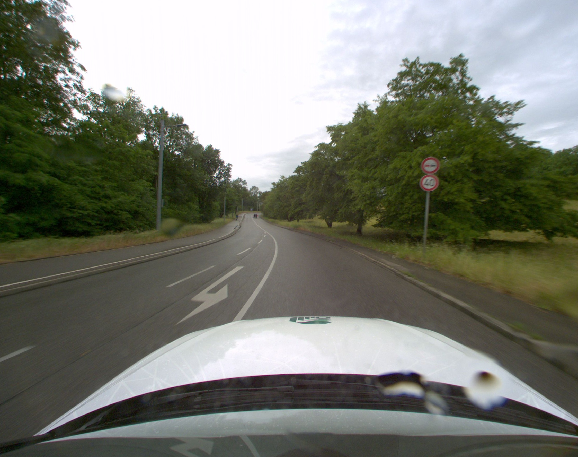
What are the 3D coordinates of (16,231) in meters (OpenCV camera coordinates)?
(-12.61, 0.09, 12.63)

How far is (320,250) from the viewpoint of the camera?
1349cm

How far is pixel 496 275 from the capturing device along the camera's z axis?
5016 millimetres

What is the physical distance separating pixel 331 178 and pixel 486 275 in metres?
18.6

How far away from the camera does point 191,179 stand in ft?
120

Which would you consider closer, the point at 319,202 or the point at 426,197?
the point at 426,197

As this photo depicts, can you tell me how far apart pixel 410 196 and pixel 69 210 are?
18.1 m

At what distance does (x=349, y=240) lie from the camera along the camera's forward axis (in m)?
17.8

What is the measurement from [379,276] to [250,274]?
12.3 feet

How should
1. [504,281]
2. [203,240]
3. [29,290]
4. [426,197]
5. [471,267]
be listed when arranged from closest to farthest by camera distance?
1. [504,281]
2. [471,267]
3. [29,290]
4. [426,197]
5. [203,240]

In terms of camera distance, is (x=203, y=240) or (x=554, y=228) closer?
(x=554, y=228)

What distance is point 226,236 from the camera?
24.2 m

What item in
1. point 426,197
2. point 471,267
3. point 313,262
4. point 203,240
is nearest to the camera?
point 471,267

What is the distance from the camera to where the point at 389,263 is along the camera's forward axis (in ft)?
27.5

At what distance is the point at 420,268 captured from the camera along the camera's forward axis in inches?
285

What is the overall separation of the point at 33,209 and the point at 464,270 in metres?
18.9

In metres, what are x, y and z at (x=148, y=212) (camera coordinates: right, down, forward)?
(-10.98, -1.32, 20.62)

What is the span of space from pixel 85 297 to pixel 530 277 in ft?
29.7

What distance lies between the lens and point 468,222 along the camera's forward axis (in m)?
10.8

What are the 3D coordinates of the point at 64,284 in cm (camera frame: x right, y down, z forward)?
(-599, 147, 723)

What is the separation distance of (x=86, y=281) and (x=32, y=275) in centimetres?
150

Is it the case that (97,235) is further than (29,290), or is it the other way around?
(97,235)

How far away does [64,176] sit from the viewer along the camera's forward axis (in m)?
14.7
